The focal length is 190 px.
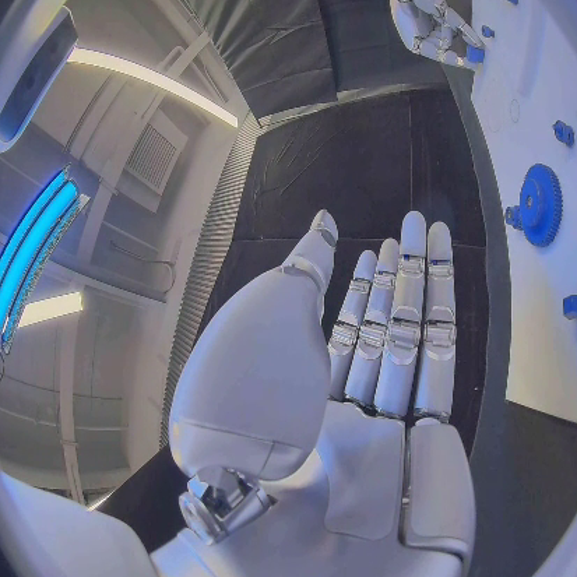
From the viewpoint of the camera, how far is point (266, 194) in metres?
1.105

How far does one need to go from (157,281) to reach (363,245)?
1929 millimetres

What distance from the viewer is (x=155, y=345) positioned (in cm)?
151.6

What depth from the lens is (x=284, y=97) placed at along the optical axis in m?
1.092

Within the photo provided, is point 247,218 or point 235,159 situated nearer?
point 247,218

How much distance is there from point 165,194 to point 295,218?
1.663 metres

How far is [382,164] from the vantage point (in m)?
0.704

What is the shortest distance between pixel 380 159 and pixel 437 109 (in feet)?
1.313

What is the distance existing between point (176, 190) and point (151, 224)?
0.394 metres

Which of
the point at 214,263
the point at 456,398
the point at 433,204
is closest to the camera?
the point at 456,398

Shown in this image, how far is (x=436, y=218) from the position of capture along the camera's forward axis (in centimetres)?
53.2

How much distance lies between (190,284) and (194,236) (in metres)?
0.364

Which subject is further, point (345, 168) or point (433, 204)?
point (345, 168)

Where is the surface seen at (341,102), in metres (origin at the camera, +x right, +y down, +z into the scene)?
(0.311, -0.936, 0.948)

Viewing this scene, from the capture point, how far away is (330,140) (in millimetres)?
913

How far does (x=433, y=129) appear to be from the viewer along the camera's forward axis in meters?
0.579

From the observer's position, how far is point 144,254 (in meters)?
1.633

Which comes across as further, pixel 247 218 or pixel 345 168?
pixel 247 218

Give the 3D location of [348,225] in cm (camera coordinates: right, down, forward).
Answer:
(24.5, -20.9, 74.1)

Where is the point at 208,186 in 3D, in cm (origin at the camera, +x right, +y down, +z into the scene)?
(-77.5, -77.9, 165.7)

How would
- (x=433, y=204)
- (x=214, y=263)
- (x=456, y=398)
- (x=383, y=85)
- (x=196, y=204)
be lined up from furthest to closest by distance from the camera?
(x=196, y=204)
(x=214, y=263)
(x=383, y=85)
(x=433, y=204)
(x=456, y=398)

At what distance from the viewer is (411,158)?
24.58 inches

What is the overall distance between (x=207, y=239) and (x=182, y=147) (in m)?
1.143
